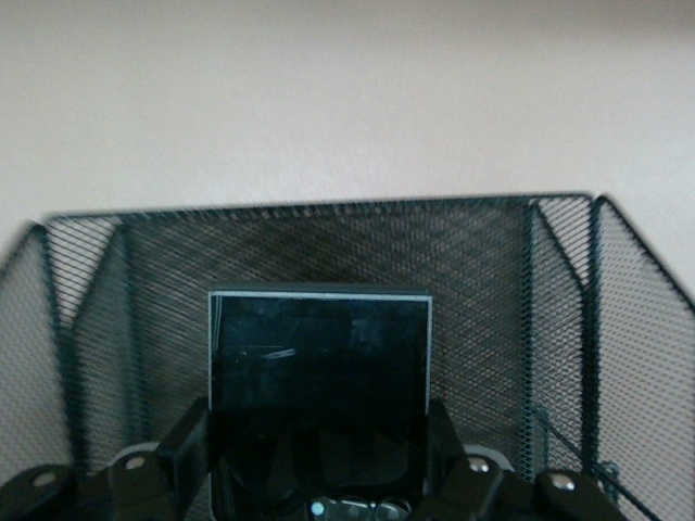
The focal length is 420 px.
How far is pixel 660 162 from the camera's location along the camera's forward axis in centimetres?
27.4

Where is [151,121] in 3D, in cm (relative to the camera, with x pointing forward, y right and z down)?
(24.0, -11.4, -8.1)

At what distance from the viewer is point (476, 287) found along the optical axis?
267 millimetres

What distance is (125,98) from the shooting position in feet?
0.780

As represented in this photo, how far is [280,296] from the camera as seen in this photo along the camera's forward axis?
0.440 feet

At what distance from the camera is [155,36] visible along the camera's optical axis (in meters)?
0.237

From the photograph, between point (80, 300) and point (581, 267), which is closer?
point (581, 267)

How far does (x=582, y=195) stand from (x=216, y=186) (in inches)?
7.66

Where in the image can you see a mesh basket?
(565,315)

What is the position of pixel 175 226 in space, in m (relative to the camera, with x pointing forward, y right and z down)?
(0.245, -0.102, -0.021)

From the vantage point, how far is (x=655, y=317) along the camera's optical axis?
166mm

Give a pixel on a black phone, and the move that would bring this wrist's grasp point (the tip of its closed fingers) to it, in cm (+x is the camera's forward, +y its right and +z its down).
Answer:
[320, 375], offset (-3.0, 0.1, -2.4)

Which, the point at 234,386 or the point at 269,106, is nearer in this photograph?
the point at 234,386

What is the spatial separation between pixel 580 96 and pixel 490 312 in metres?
0.149

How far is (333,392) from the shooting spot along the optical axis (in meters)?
0.134

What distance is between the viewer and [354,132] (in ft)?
0.829

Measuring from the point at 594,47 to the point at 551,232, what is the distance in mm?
124

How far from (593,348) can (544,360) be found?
6.1 centimetres

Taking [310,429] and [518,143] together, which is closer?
[310,429]
